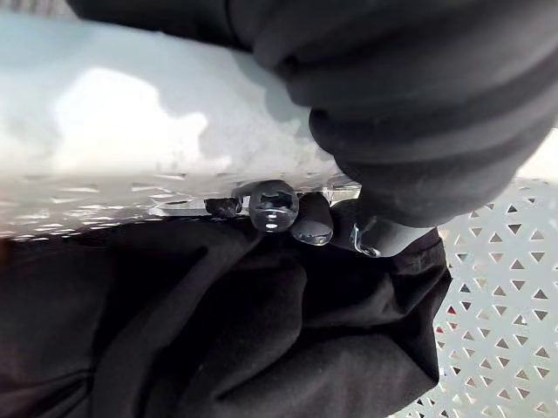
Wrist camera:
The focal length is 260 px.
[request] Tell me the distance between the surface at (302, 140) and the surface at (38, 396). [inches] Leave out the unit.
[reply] 5.1
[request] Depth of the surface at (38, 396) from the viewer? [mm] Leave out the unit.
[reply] 93
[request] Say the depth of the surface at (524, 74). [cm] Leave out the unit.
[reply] 4.3
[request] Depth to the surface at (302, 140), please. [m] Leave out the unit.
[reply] 0.070
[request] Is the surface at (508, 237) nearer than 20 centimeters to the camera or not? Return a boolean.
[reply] True
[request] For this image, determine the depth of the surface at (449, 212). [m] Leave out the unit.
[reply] 0.076
